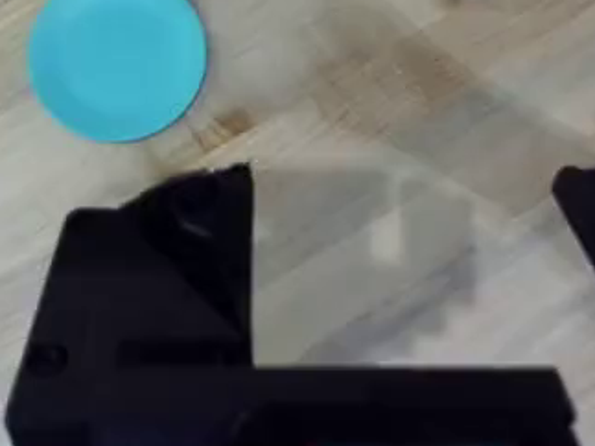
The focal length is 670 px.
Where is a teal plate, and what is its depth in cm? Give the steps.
Position in the image: (118, 56)
Edge pixels: (28, 56), (209, 56)
Size in the image = 209 − 28 = 181 px
Real size ≈ 11.6 cm
Depth = focal length × real size / size in the image = 670 × 11.6 / 181 = 42.9 cm
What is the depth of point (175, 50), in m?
0.437
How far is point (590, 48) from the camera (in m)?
0.453
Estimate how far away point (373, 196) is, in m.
0.433
